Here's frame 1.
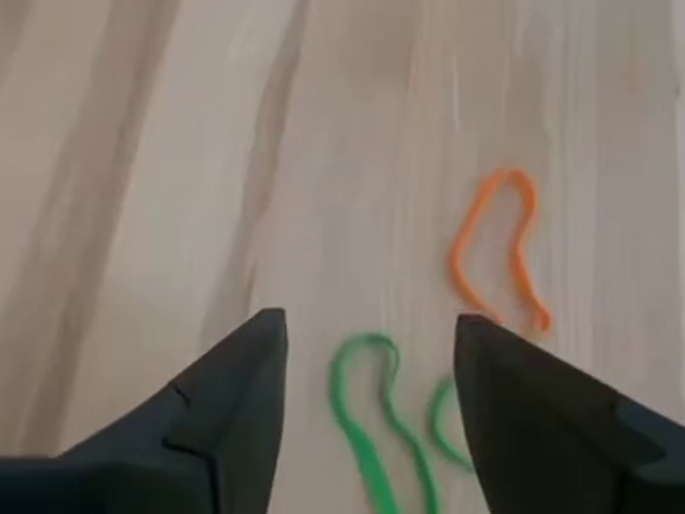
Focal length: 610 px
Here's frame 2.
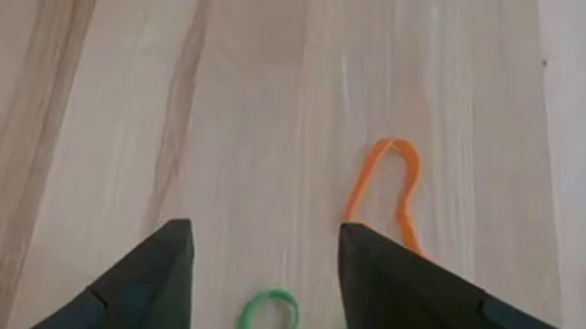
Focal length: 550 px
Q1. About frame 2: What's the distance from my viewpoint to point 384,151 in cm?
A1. ~25.2cm

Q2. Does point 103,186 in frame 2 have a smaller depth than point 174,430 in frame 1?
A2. Nope

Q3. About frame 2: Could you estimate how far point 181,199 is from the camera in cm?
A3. ~20.6cm

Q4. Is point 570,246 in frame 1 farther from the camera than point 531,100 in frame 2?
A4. Nope

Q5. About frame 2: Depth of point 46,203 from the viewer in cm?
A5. ~18.4cm

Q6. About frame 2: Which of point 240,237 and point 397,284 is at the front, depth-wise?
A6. Point 397,284

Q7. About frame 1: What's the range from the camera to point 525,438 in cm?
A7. ~8.0cm

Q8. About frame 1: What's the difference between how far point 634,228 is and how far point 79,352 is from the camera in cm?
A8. ~8.9cm

